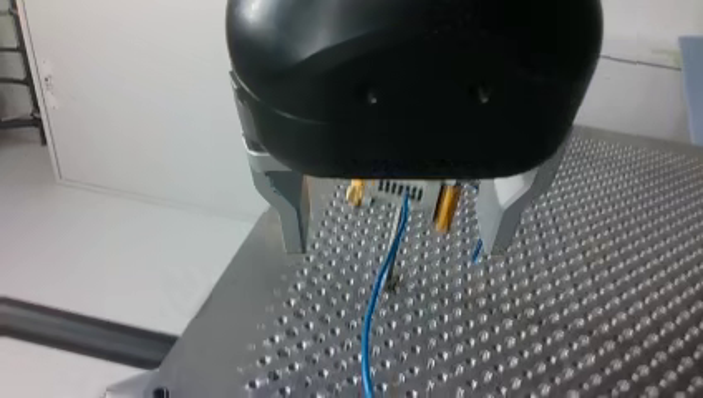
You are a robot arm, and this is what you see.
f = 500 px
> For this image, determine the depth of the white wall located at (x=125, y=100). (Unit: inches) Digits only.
61
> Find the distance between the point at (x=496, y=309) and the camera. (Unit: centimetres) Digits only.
42
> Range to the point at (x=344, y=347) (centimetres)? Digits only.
37
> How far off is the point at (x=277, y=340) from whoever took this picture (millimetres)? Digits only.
362
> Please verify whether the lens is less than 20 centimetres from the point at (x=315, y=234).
no
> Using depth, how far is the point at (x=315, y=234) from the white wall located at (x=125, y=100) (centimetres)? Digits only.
130
